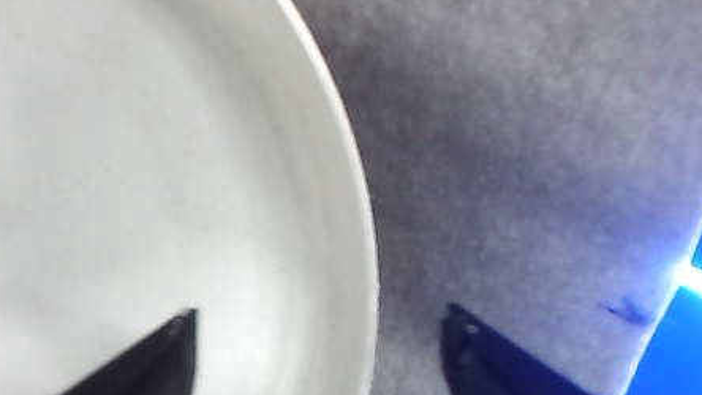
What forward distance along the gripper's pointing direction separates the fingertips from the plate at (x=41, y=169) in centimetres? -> 5.1
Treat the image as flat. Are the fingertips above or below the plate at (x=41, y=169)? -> below
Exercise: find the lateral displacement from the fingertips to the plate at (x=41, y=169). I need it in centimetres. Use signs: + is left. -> +6.5
